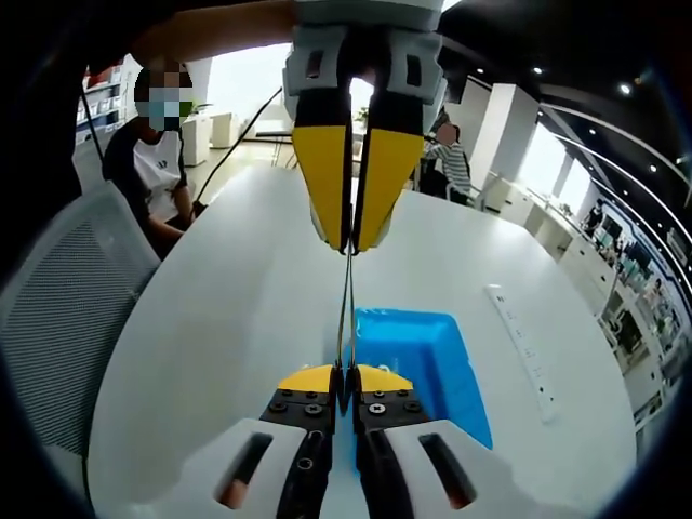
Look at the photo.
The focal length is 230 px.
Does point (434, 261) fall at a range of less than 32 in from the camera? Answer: yep
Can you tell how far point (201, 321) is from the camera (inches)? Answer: ~8.6 in
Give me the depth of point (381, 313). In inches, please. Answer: ~8.8 in
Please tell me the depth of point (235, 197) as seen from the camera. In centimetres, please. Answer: ~45.6 cm
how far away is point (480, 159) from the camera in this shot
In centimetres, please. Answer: ~329.5 cm
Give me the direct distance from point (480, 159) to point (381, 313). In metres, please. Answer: ~4.330 m
